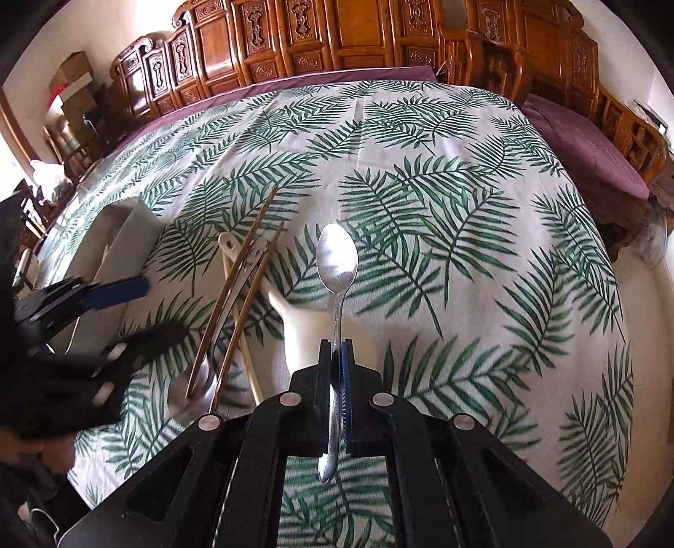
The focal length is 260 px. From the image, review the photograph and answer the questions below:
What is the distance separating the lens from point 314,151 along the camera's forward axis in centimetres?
29.1

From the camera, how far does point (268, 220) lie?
240mm

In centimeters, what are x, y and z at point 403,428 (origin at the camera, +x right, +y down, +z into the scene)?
(2.0, 4.2, 6.6)

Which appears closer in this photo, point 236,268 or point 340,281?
point 340,281

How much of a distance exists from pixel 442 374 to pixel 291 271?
0.136 metres

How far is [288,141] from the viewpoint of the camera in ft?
1.031

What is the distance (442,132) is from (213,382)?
379 millimetres

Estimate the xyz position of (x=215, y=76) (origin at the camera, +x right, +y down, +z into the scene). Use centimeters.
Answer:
(-61.9, -106.7, 90.3)

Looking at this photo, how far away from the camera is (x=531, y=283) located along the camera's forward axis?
0.551 ft

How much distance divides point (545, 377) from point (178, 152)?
614 millimetres

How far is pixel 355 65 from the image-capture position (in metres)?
0.811

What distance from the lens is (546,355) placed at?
0.139m

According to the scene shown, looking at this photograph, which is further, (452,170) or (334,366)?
(452,170)

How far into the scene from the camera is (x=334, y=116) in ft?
1.115

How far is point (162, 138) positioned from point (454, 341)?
0.746 meters

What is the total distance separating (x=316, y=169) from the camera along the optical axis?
0.270 meters

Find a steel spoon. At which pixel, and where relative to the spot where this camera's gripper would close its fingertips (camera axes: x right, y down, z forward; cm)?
[337,257], offset (0.0, -5.3, 2.7)

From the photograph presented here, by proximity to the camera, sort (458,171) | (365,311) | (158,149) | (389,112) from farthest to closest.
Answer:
1. (158,149)
2. (389,112)
3. (458,171)
4. (365,311)
